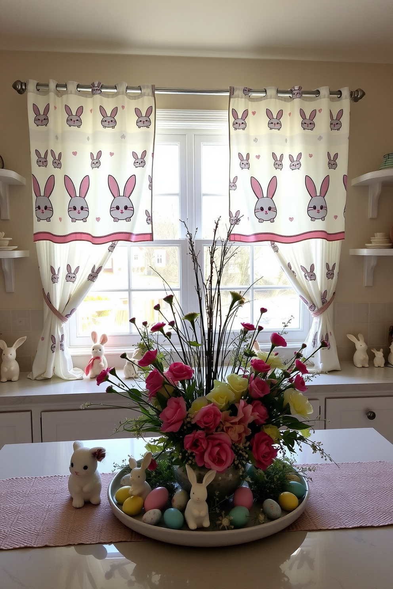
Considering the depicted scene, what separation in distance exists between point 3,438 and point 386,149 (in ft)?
9.37

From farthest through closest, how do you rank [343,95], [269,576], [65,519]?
[343,95], [65,519], [269,576]

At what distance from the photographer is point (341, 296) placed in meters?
2.99

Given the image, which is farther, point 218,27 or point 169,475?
point 218,27

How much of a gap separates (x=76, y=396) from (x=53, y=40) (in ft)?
6.59

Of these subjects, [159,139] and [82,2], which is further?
[159,139]

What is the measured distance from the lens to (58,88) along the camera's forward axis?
260 centimetres

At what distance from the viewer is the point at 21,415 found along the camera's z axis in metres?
2.35

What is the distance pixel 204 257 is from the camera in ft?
9.83

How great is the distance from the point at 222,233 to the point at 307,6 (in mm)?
1303

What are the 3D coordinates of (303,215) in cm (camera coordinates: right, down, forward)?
(65, -48, 276)

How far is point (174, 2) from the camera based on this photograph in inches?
88.5

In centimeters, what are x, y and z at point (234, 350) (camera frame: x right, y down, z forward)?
(10, 15, 120)

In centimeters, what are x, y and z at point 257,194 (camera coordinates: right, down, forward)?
(37, -60, 274)

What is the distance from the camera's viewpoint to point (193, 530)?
39.2 inches

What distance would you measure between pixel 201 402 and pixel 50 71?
2449 mm

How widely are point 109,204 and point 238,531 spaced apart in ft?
6.76

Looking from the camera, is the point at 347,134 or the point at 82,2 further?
the point at 347,134

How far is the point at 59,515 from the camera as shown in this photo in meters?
1.11

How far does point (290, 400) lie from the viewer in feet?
3.41

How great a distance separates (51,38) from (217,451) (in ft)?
8.38

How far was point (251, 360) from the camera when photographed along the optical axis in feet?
3.61

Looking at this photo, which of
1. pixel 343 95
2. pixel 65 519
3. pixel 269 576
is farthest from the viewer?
pixel 343 95
